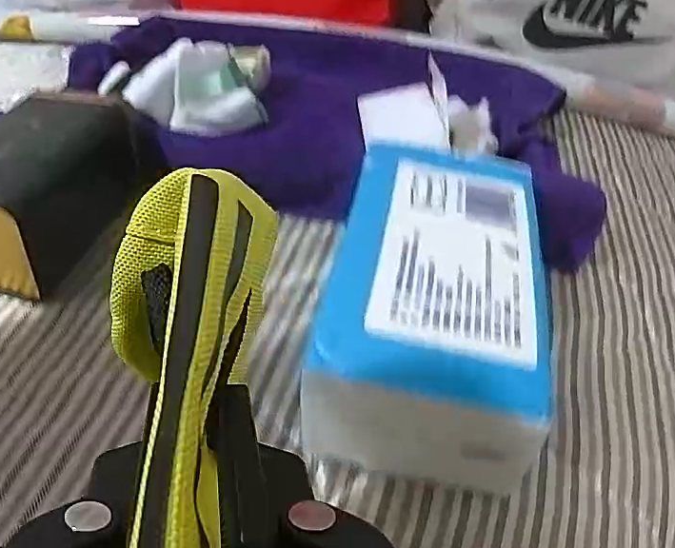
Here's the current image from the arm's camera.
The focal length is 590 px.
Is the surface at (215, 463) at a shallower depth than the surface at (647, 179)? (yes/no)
Yes
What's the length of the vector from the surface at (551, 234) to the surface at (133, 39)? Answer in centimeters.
36.5
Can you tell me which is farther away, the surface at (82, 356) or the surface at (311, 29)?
surface at (311, 29)
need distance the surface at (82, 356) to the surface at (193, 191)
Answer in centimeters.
17.7
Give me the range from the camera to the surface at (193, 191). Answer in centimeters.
10.9
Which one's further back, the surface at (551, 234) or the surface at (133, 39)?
surface at (133, 39)
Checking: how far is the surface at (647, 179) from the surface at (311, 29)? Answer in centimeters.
30.7
